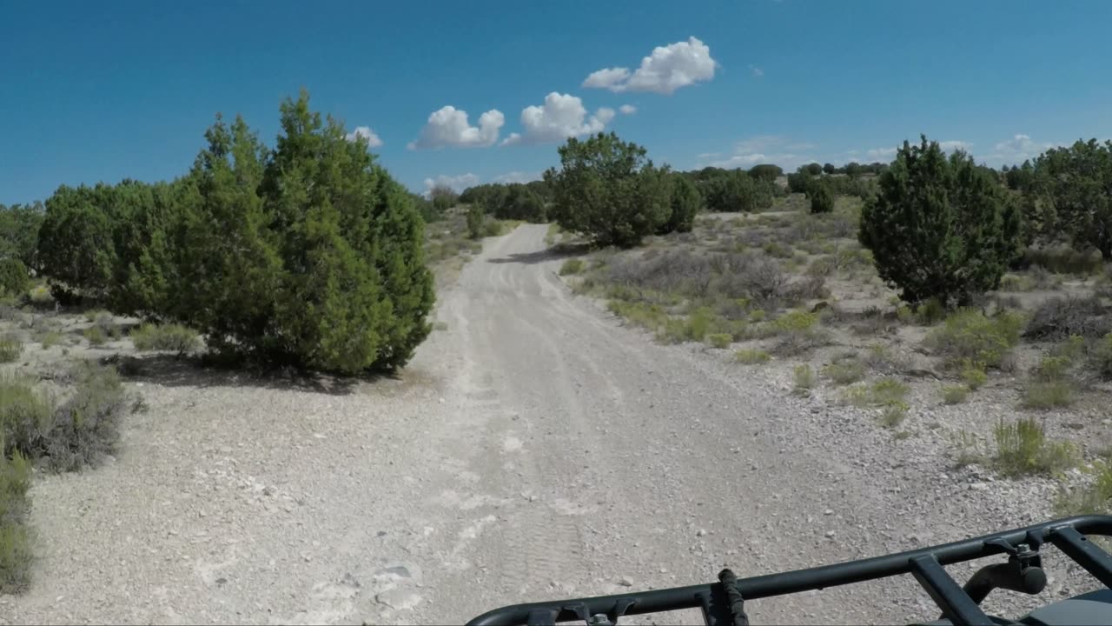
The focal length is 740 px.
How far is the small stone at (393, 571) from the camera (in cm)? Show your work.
Opposite edges: (377, 570), (411, 575)
True size ≈ 27.2 cm
Size in pixels = sqrt((411 - 377)^2 + (575 - 570)^2) = 34 px
Depth = focal length * true size / size in pixels = 740 * 27.2 / 34 = 592.0 cm
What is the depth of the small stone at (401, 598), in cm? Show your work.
Opposite edges: (374, 599), (422, 598)
True size ≈ 35.1 cm
Size in pixels = sqrt((422 - 374)^2 + (599 - 598)^2) = 48 px
Depth = focal length * true size / size in pixels = 740 * 35.1 / 48 = 541.1 cm
